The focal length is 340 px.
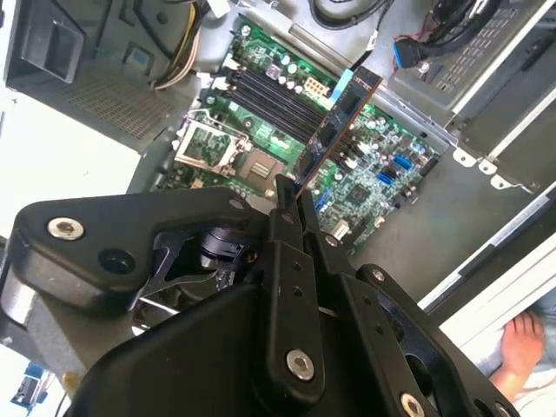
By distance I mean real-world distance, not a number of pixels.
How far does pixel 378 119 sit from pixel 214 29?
0.180m

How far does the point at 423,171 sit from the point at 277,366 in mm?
355

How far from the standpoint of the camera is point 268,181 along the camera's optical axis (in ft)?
1.254

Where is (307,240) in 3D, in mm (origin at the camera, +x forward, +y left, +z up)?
(125, -11, -12)

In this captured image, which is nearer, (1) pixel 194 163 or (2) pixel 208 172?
(1) pixel 194 163

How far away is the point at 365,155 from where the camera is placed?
0.367m

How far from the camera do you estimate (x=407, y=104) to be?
29.8cm

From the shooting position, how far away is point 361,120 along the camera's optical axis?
0.347 meters

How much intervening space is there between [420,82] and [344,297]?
24.5 cm

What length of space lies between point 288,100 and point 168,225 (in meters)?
0.272

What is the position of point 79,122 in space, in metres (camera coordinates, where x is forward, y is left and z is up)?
(0.209, 0.122, 0.052)

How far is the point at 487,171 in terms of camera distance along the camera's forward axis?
8.70 inches

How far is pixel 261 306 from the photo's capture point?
0.080m

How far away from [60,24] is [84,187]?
9.8 centimetres

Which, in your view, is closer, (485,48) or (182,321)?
(182,321)

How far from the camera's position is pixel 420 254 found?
33.2 cm

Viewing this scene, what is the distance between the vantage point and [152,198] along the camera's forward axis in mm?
92

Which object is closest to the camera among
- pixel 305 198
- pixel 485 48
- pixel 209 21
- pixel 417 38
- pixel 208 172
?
pixel 305 198

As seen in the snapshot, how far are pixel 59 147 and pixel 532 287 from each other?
0.335 meters

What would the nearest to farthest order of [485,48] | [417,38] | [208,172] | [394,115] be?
[485,48] < [417,38] < [394,115] < [208,172]

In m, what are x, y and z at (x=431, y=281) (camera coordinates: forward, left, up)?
(0.303, -0.137, -0.066)

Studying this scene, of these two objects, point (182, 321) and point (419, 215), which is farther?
point (419, 215)

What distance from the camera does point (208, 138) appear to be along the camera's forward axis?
0.358m
